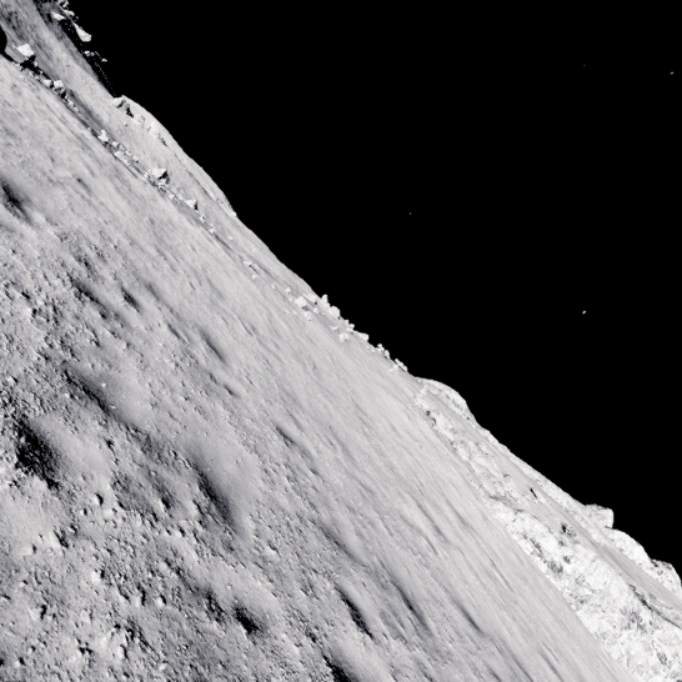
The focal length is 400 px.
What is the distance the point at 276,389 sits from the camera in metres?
9.38

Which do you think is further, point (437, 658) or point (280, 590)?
point (437, 658)

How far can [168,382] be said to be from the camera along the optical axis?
5673mm

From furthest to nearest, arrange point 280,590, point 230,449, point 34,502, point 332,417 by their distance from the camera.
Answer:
point 332,417 → point 230,449 → point 280,590 → point 34,502

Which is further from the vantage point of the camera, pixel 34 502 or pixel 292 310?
pixel 292 310

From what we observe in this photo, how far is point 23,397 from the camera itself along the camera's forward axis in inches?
135

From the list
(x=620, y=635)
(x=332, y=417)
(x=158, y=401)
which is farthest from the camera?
(x=620, y=635)

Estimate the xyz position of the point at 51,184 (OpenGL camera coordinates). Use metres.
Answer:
(-5.83, 3.17, -7.97)

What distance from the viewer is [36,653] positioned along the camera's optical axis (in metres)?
2.20

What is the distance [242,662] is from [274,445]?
3.81 meters

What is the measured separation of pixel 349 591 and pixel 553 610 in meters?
12.8

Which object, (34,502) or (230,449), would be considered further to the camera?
(230,449)

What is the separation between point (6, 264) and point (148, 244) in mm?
5627

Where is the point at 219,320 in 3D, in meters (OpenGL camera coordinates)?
(-3.03, 0.52, -9.89)

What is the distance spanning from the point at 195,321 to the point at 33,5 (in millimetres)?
109773

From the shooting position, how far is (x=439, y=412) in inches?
875

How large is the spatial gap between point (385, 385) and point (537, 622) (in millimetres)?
11254

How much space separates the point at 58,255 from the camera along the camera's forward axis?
590 cm

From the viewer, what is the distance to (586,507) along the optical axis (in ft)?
126

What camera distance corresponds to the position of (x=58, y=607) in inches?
96.6

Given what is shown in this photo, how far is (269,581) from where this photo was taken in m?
4.25

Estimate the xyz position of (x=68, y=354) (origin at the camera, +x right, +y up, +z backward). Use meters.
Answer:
(-3.00, -0.14, -4.39)

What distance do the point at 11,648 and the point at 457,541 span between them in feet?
37.9
